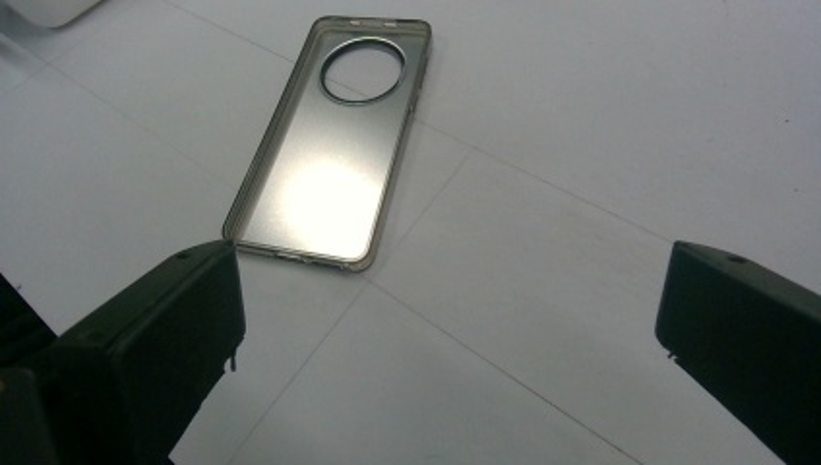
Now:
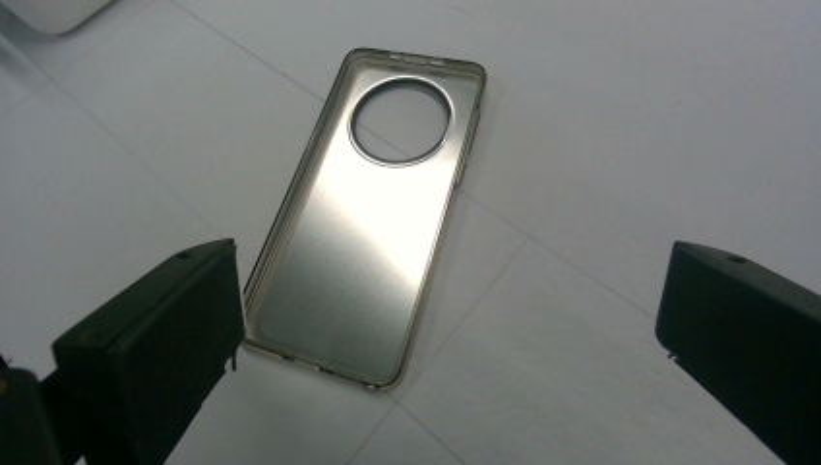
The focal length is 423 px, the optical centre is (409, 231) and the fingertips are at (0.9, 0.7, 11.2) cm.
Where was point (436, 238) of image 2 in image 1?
[394, 155]
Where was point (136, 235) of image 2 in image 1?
[133, 178]
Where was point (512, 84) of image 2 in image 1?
[454, 38]
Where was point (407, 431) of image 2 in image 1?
[379, 301]
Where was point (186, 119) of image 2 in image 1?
[175, 85]
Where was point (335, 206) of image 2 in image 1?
[309, 137]
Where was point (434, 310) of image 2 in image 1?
[397, 208]
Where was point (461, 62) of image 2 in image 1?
[411, 22]
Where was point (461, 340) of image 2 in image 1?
[422, 228]
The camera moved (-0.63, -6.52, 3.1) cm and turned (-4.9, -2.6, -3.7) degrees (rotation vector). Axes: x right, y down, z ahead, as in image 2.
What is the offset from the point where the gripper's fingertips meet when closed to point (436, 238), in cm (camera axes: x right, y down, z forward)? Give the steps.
Same point in image 1: (394, 155)
Lens distortion: small
Without the rotation = (394, 155) rotated by (4.9, 2.6, 3.7) degrees = (419, 117)
Disparity in y = 117 - 238 = -121 px
Pixels from centre = 117 - 231 = -114 px
Depth = (focal length * move down - pixels from centre * move ahead) / disparity = (423 * (-6.52) - (-114) * 3.1) / (-121) = (-2757.96 - (-353.4)) / (-121) = -2404.56 / (-121) = 19.9 cm
Right of the camera = (x - centre x) * depth / focal length = (436 - 409) * 19.9 / 423 = 1.3 cm
Down from the camera = (y - centre y) * depth / focal length = (238 - 231) * 19.9 / 423 = 0.3 cm
From the fingertips = (right, down, depth) - fingertips = (1.3, 0.3, 19.9) - (0.9, 0.7, 11.2) = (0.4, -0.4, 8.7) cm
Is that point where the fingertips would close? no
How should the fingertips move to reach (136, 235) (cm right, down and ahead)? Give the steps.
Same point in image 1: (133, 178)
Lens distortion: small
Without the rotation = (133, 178) rotated by (4.9, 2.6, 3.7) degrees = (161, 126)
Disparity in y = 126 - 235 = -109 px
Pixels from centre = 126 - 231 = -105 px
Depth = (focal length * move down - pixels from centre * move ahead) / disparity = (423 * (-6.52) - (-105) * 3.1) / (-109) = (-2757.96 - (-325.5)) / (-109) = -2432.46 / (-109) = 22.3 cm
Right of the camera ≈ -14.6 cm
Down from the camera ≈ 0.2 cm
From the fingertips = (right, down, depth) - fingertips = (-14.6, 0.2, 22.3) - (0.9, 0.7, 11.2) = (-15.5, -0.5, 11.1) cm
Is that point where the fingertips would close? no
